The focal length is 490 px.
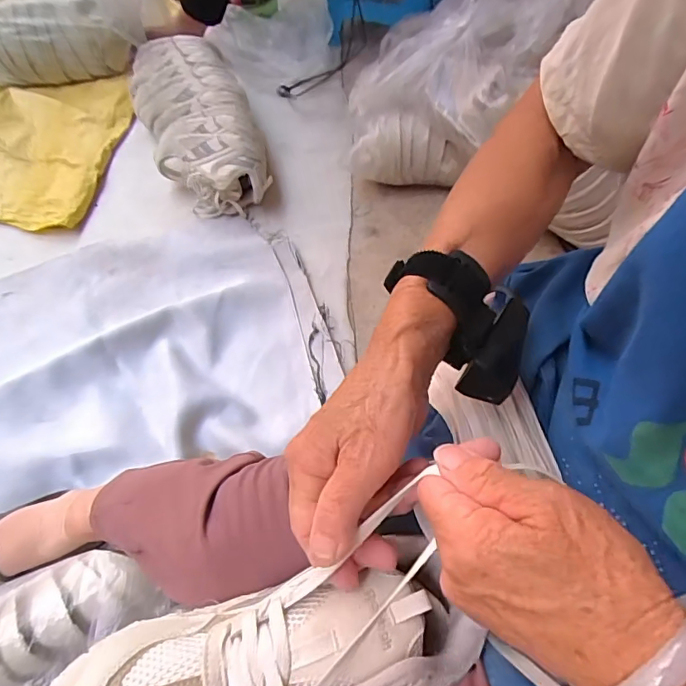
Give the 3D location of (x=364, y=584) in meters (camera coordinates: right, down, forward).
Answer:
(0.012, 0.136, 0.274)

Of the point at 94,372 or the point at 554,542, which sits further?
the point at 94,372

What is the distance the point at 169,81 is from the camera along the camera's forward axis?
1.03 m

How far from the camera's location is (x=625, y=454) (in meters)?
0.25

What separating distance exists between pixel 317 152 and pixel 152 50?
46.1cm

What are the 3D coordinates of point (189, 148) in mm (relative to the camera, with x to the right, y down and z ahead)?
(-297, -375, 938)

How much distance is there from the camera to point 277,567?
32.1cm

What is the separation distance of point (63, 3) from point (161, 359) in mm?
943

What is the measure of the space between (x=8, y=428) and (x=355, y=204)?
728 millimetres

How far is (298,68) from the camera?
1204mm

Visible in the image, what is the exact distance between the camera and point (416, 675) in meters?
0.25

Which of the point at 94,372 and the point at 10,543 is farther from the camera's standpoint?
the point at 94,372

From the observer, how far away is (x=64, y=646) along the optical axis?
46.7cm

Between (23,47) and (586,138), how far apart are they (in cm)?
141.6

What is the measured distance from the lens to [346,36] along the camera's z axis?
1317mm

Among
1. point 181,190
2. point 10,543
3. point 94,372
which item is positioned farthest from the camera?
point 181,190

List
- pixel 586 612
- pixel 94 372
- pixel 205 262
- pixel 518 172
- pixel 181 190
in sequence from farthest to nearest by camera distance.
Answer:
pixel 181 190
pixel 205 262
pixel 94 372
pixel 518 172
pixel 586 612

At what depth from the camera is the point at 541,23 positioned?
2.690 ft

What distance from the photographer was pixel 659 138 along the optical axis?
0.812 ft

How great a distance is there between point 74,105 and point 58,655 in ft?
3.94

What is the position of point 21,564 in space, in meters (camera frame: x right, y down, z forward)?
(-0.373, 0.257, 0.563)

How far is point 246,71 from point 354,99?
359mm
